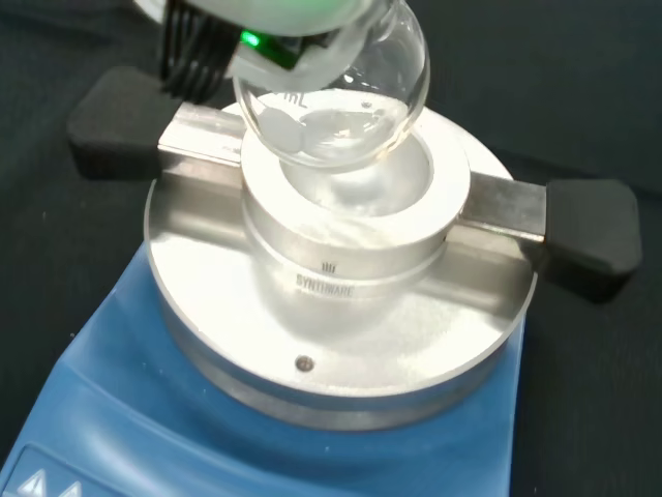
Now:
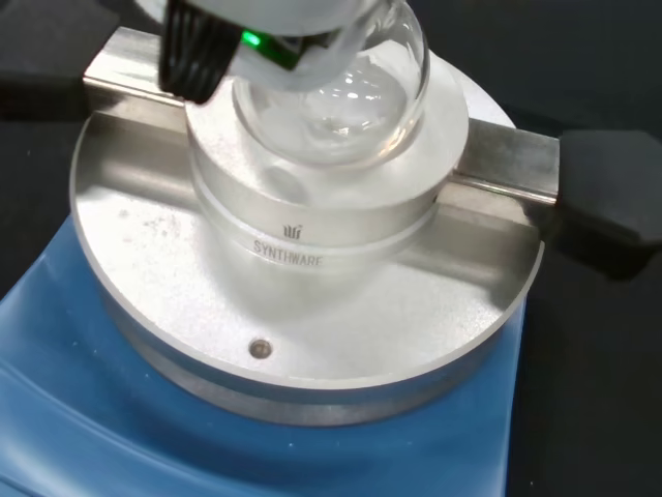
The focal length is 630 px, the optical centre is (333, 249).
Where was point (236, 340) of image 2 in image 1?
[284, 357]
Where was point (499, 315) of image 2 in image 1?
[500, 334]
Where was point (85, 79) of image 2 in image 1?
[159, 146]
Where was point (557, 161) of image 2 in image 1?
[544, 205]
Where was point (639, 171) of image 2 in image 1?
[613, 214]
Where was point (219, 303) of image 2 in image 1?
[269, 326]
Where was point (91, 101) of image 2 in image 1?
[162, 164]
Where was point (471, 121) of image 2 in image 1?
[472, 173]
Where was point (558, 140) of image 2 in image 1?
[545, 188]
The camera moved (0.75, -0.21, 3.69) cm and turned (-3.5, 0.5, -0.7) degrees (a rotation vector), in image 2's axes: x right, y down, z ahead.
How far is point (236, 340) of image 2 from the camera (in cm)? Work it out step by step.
Match in image 1: (284, 357)
Lens distortion: small
Corrected for the turn = (284, 357) rotated by (3.5, -0.5, 0.7) degrees = (278, 317)
Disparity in x = 278 − 236 = 42 px
Pixels from centre = 278 − 333 = -55 px
Depth = (focal length × move right − pixels from centre × move ahead) ÷ disparity = (630 × 0.75 − (-55) × 3.69) ÷ 42 = (472.5 − (-202.95)) ÷ 42 = 675.45 ÷ 42 = 16.1 cm
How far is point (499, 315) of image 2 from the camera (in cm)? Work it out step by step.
Match in image 1: (500, 334)
Lens distortion: small
Corrected for the turn = (500, 334) rotated by (3.5, -0.5, 0.7) degrees = (492, 297)
Disparity in y = 297 − 315 = -18 px
Pixels from centre = 297 − 249 = 48 px
Depth = (focal length × move down − pixels from centre × move ahead) ÷ disparity = (630 × (-0.21) − 48 × 3.69) ÷ (-18) = (-132.3 − 177.12) ÷ (-18) = -309.42 ÷ (-18) = 17.2 cm
